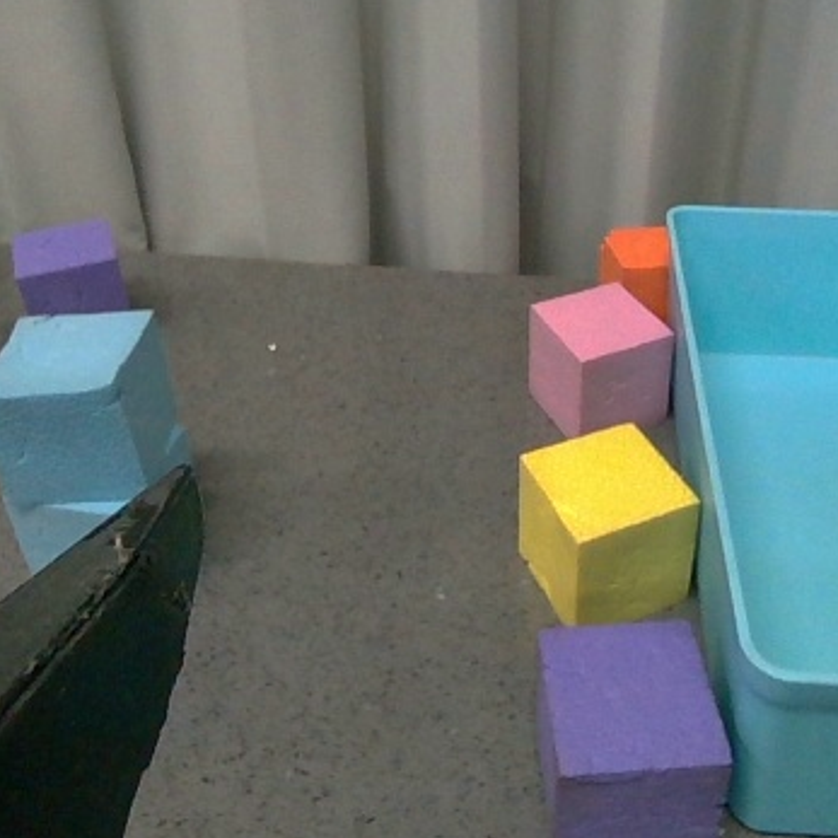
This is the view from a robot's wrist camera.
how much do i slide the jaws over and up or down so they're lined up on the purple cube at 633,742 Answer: right by 0.036m, down by 0.220m
